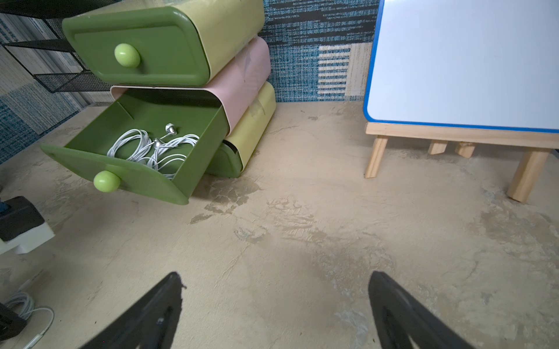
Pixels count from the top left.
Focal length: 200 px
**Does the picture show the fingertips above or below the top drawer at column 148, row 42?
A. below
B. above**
A

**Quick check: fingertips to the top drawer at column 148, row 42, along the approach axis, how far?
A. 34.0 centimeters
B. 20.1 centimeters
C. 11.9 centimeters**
B

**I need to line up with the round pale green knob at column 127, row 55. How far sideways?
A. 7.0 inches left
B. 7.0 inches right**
A

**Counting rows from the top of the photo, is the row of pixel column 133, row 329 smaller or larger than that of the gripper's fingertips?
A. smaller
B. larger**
B

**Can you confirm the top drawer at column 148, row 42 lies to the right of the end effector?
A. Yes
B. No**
B

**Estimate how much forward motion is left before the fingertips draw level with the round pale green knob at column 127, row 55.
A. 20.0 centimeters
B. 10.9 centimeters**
A

